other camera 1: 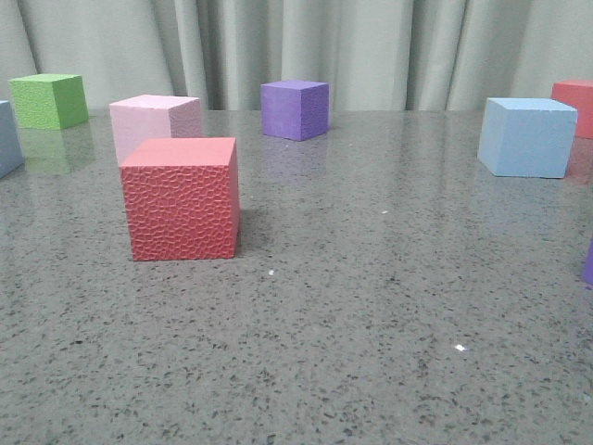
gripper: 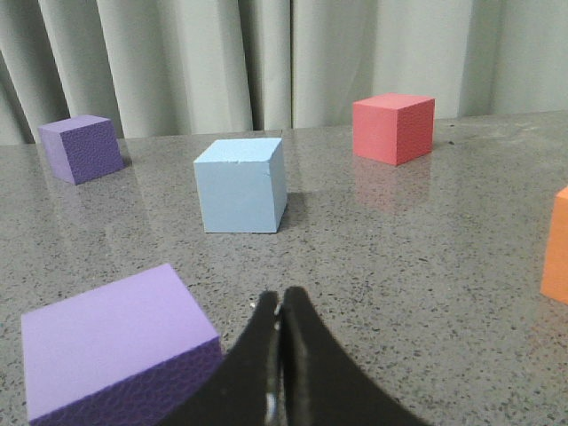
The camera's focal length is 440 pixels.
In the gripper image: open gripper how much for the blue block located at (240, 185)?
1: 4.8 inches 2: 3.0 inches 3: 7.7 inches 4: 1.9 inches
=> 2: 3.0 inches
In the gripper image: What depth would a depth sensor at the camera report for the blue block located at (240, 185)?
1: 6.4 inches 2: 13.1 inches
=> 2: 13.1 inches
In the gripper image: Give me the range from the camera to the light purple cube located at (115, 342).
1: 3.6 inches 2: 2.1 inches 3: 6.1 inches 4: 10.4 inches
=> 3: 6.1 inches
